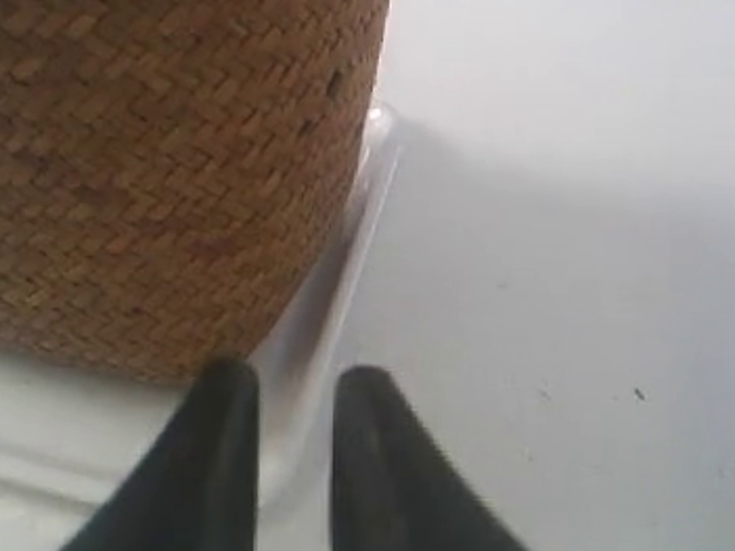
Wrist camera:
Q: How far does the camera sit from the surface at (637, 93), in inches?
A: 22.3
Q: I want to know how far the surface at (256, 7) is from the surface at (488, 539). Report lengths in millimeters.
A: 201
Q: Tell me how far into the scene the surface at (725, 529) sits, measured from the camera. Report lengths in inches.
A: 13.3
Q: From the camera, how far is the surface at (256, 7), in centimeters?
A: 26.0
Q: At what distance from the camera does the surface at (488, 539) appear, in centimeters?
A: 8.5
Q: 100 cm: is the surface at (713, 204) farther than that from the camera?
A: no
